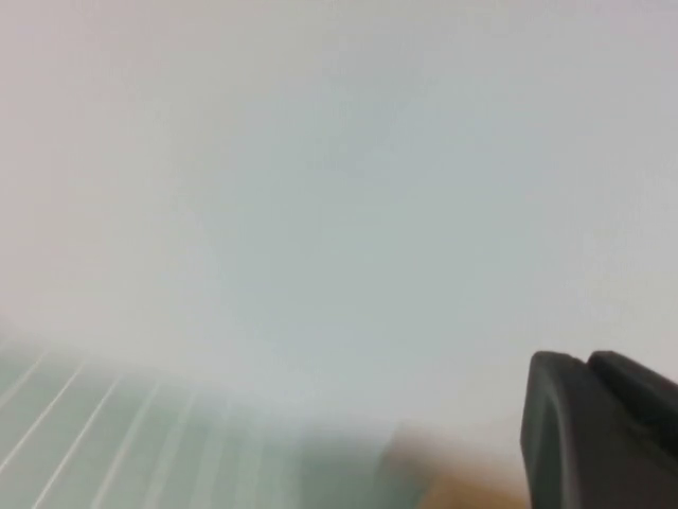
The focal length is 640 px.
For this image, determine the depth of the point at (427, 287). (in cm)
63.8

How far from the camera would you say the point at (657, 477) is (cm)?
6.9

which is deeper the point at (386, 403) or the point at (298, 74)
point at (386, 403)

depth of the point at (674, 177)
(in cm)
58.4

distance camera the point at (441, 411)
(in cm)
69.2

How far is the point at (287, 224) from where the picture was taken (cm)?
62.2

